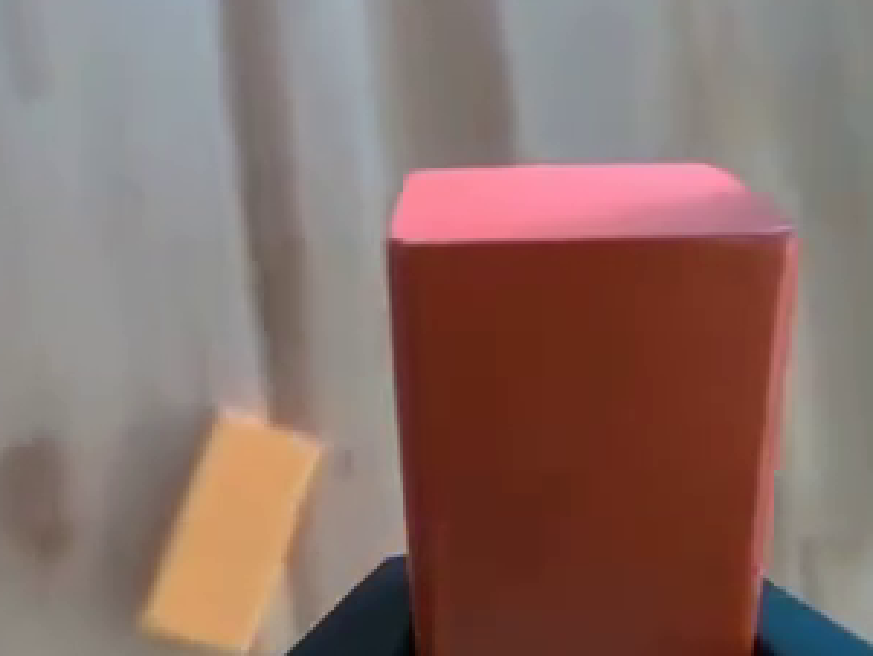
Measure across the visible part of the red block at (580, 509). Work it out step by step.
Actual size ≈ 3.0 cm
Edge pixels: (404, 509), (772, 509)
Size in pixels = 772 - 404 = 368 px
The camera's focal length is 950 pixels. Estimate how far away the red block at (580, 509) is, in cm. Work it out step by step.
Distance = focal length · actual size / size in pixels = 950 · 3.0 / 368 = 7.7 cm
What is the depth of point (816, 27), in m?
0.341
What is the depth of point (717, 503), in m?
0.075
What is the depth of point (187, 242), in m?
0.266
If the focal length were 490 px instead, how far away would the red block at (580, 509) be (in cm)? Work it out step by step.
Distance = focal length · actual size / size in pixels = 490 · 3.0 / 368 = 4.0 cm
